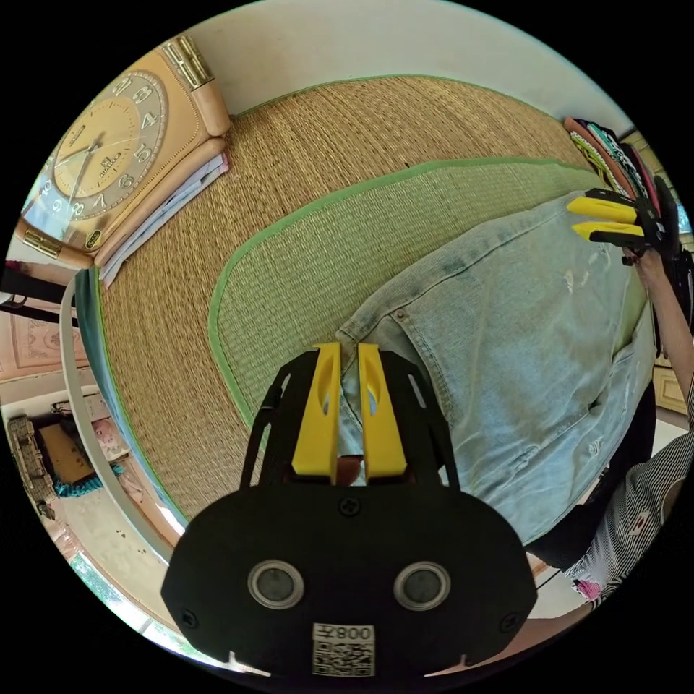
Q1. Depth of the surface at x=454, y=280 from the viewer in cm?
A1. 13.3

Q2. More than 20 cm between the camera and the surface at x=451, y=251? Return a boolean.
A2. False

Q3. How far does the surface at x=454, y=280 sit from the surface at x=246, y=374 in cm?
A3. 16.5

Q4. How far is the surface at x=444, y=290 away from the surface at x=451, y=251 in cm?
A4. 3.2

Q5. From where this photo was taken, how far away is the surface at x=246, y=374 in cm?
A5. 13.4

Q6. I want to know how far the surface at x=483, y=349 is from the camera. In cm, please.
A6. 14.1

